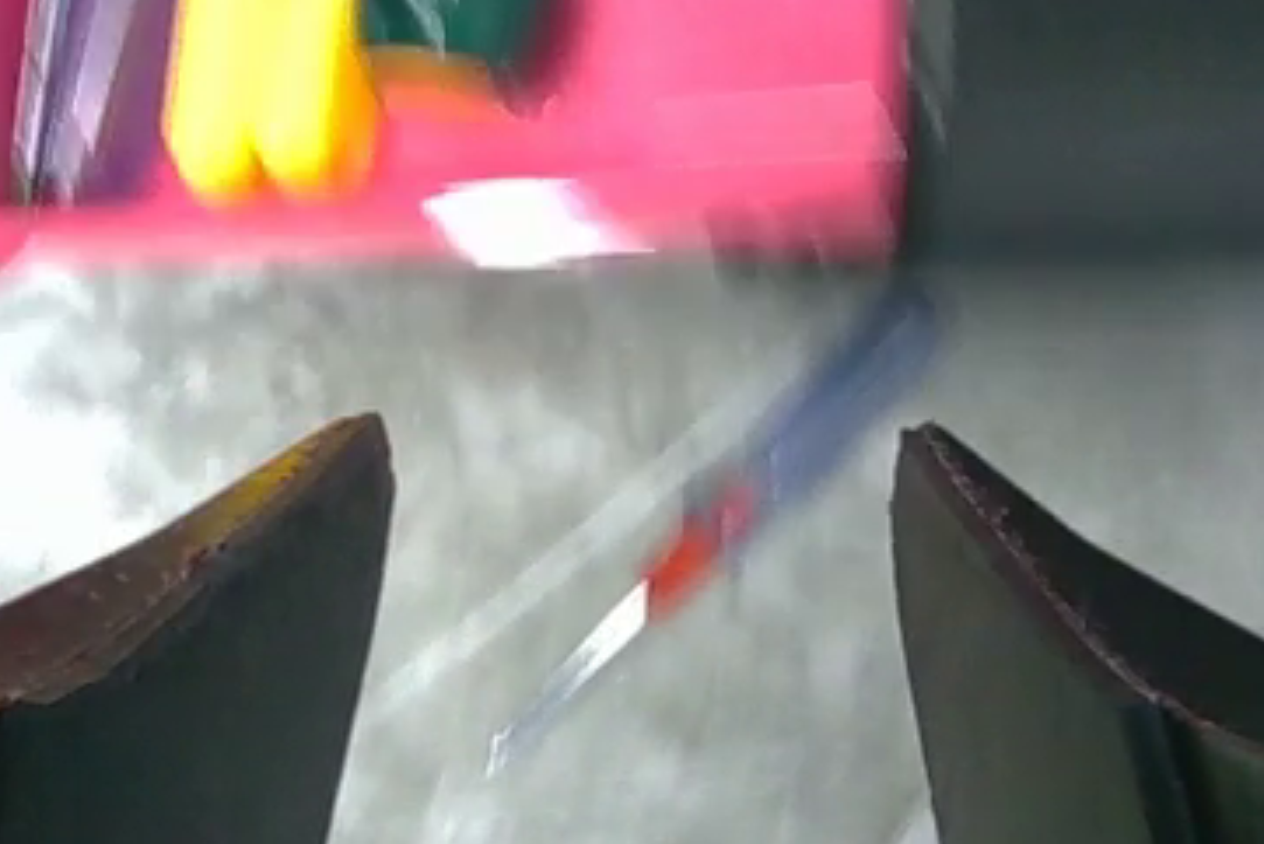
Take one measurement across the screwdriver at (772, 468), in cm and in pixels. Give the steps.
Real size ≈ 16.2 cm
Edge pixels: (491, 745), (933, 310)
Apparent size = √((933 − 491)² + (745 − 310)²) = 620 px
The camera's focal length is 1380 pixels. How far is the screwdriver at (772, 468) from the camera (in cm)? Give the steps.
Distance = focal length × real size ÷ apparent size = 1380 × 16.2 ÷ 620 = 36.1 cm
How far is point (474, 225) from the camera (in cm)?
21.4
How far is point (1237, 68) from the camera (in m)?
0.182
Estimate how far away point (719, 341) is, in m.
0.363
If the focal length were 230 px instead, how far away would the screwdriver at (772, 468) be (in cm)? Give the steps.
Distance = focal length × real size ÷ apparent size = 230 × 16.2 ÷ 620 = 6.0 cm
